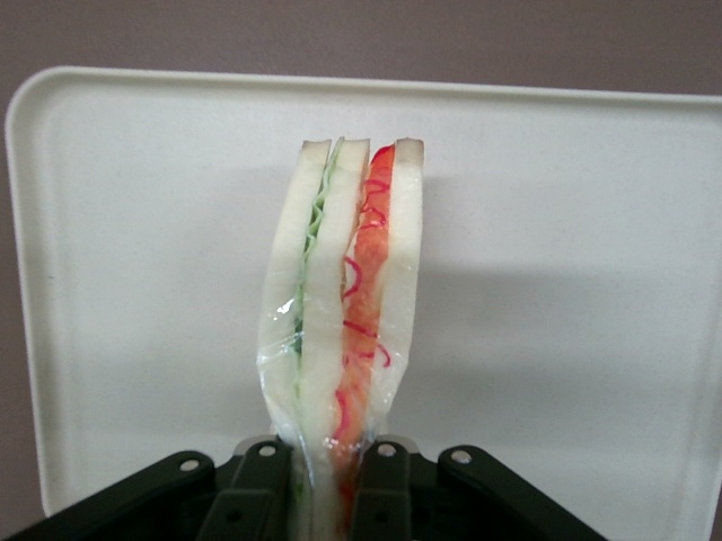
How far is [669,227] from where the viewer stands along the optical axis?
0.737 ft

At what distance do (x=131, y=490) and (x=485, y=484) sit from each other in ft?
0.27

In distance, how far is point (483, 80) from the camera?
0.701ft

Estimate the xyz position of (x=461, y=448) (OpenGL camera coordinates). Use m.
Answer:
(0.026, -0.046, -0.118)

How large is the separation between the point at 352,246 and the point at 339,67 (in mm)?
121

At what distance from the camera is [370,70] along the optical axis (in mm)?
214

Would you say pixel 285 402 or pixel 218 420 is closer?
pixel 285 402

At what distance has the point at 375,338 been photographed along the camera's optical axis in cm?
12.7

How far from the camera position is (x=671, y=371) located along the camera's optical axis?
0.24 meters

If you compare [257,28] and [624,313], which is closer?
[257,28]

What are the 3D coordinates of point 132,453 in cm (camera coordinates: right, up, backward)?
(-13.5, -10.3, -25.3)

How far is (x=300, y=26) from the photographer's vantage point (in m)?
0.21

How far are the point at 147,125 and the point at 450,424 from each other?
0.23 meters

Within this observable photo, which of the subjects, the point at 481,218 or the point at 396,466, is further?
the point at 481,218

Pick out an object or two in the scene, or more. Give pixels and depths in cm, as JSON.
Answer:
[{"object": "sandwich", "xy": [344, 304], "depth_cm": 13.0}, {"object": "tray", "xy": [564, 282], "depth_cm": 23.1}]

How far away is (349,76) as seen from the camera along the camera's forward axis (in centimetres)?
21.5

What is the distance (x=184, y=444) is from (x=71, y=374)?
0.243 ft

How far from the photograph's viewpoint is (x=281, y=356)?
4.91 inches
